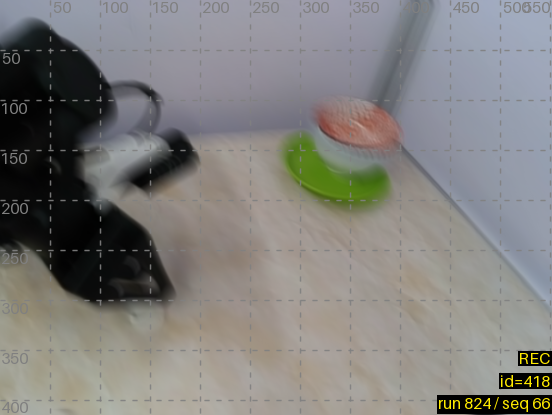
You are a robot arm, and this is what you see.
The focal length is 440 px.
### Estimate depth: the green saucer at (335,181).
Somewhere near 595mm.

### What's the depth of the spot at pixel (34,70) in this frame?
Maybe 206mm.

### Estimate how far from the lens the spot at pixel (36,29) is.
The spot at pixel (36,29) sits about 210mm away.

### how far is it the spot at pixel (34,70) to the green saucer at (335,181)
approx 444mm

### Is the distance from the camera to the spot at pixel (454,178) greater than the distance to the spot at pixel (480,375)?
Yes

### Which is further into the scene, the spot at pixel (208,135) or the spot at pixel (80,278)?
That's the spot at pixel (208,135).

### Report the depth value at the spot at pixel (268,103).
The camera is 680mm from the spot at pixel (268,103).

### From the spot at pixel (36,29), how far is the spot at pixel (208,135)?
They're about 462mm apart.

